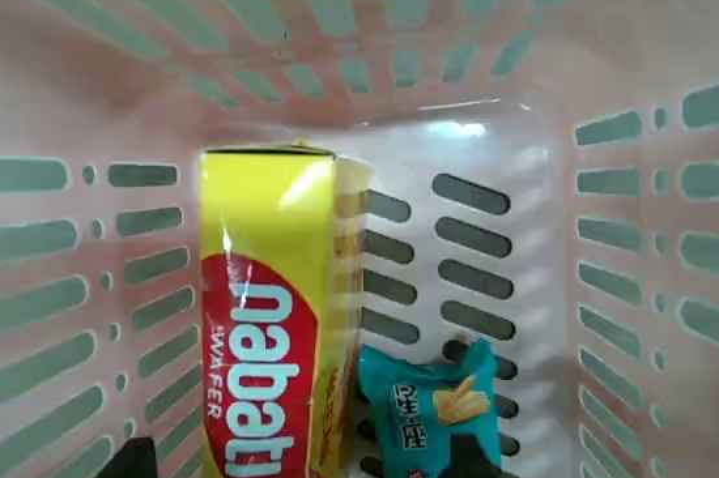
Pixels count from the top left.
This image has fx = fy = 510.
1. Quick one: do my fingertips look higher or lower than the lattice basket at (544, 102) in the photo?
Lower
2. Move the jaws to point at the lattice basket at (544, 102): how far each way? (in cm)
Right by 8.9 cm, up by 11.1 cm
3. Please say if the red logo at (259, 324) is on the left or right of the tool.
Left
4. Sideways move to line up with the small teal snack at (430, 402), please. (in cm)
Right by 4.4 cm
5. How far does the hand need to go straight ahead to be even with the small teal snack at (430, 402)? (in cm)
3.5 cm
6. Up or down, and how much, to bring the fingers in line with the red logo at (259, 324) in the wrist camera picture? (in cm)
Up by 4.0 cm
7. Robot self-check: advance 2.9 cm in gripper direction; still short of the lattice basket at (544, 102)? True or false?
True
